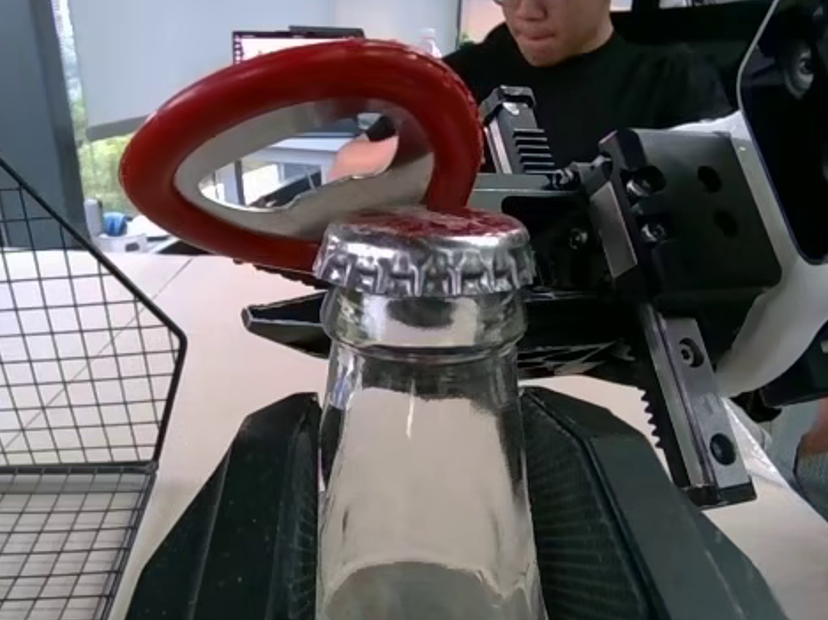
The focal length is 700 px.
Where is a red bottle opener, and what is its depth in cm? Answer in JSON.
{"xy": [263, 99], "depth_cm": 7.8}
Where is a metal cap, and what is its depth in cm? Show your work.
Location: (405, 253)
Opposite edges: (318, 253), (532, 253)
Apparent size = 532 - 318 = 214 px
Physical size ~ 2.5 cm
Depth = focal length * physical size / apparent size = 700 * 2.5 / 214 = 8.2 cm
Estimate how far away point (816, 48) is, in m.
0.11
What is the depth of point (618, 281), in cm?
14.3
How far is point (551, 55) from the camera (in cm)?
92.0
